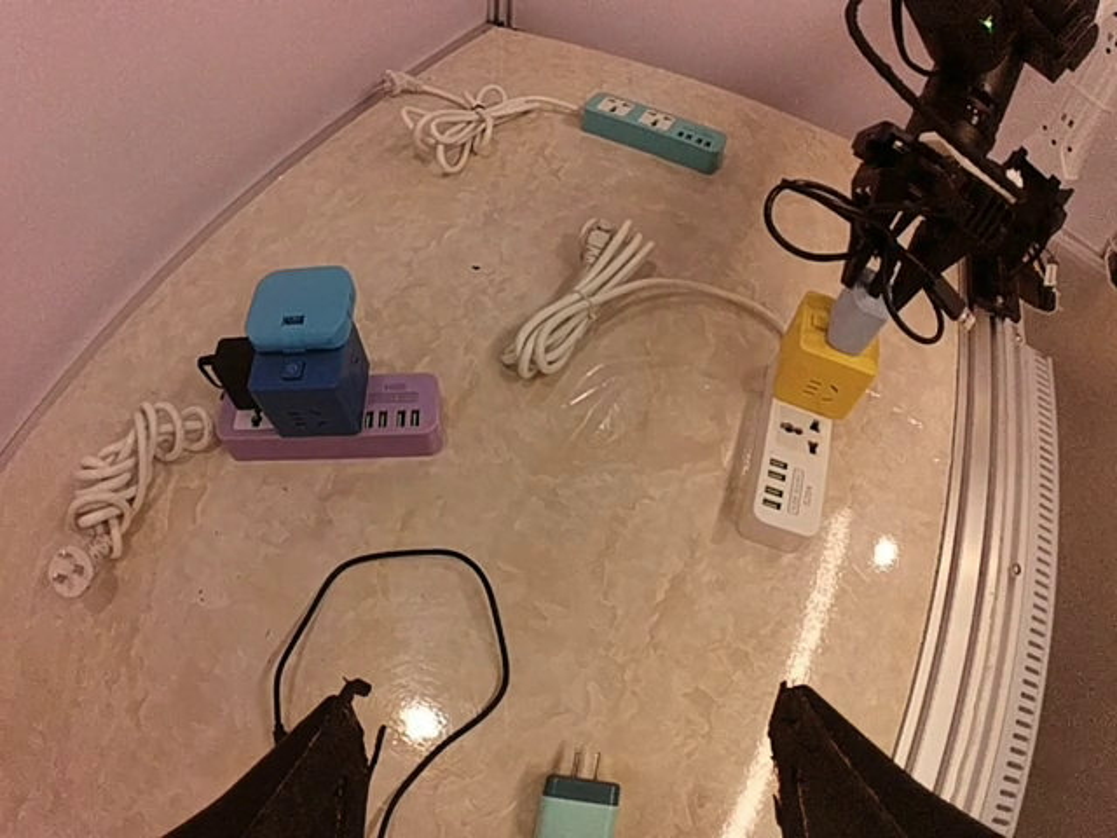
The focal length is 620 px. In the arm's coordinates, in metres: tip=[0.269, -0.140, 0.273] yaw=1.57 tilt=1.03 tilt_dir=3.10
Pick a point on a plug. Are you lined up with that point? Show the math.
Plug: at (580, 807)
Spot straight below the gripper: (540, 760)
Error right in the image ≈ 0.021 m
Error up in the image ≈ -0.027 m
Image right, in the arm's axes = (cos(yaw), sin(yaw)) = (cos(1.57), sin(1.57)) = (0.001, 1.000)
Image up, in the arm's axes = (-sin(yaw), cos(yaw)) = (-1.000, 0.001)
Move = error right × image right + error up × image up = 0.021 × (0.001, 1.000) + (-0.027) × (-1.000, 0.001) = (0.027, 0.021) m
Goal = tip + move = (0.269, -0.140) + (0.027, 0.021) = (0.296, -0.119) m
Distance to move = √(0.027² + 0.021²) = 0.034 m
Lined up (within 0.02 m)? 0.034 ≥ 0.02, so no
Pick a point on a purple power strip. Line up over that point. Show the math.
Purple power strip: at (402, 402)
Spot straight below the gripper: (540, 760)
Error right in the image ≈ -0.092 m
Error up in the image ≈ 0.221 m
Image right, in the arm's axes = (cos(yaw), sin(yaw)) = (cos(1.57), sin(1.57)) = (0.001, 1.000)
Image up, in the arm's axes = (-sin(yaw), cos(yaw)) = (-1.000, 0.001)
Move = error right × image right + error up × image up = -0.092 × (0.001, 1.000) + 0.221 × (-1.000, 0.001) = (-0.221, -0.092) m
Goal = tip + move = (0.269, -0.140) + (-0.221, -0.092) = (0.048, -0.232) m
Distance to move = √((-0.221)² + (-0.092)²) = 0.239 m
Lined up to begin with (within 0.02 m)? 0.239 ≥ 0.02, so no
